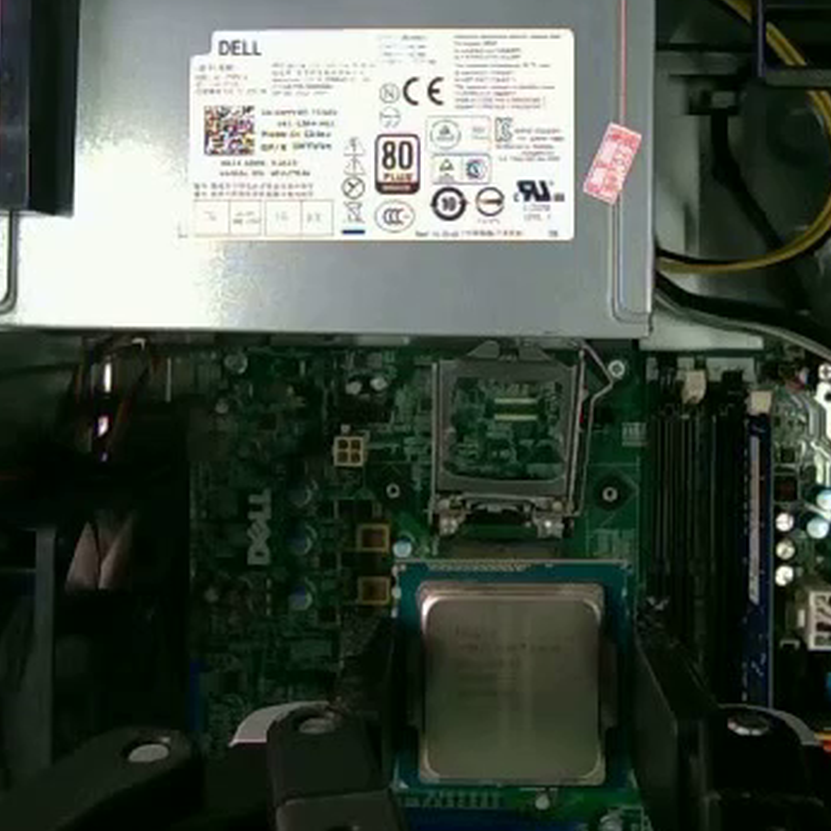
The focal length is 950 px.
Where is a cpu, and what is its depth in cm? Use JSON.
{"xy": [512, 673], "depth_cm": 15.1}
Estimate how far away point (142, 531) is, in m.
0.26
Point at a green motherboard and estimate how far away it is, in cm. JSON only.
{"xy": [294, 512], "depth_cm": 33.0}
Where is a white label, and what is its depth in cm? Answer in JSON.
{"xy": [342, 135], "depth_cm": 19.1}
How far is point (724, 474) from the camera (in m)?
0.32
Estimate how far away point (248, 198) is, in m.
0.19
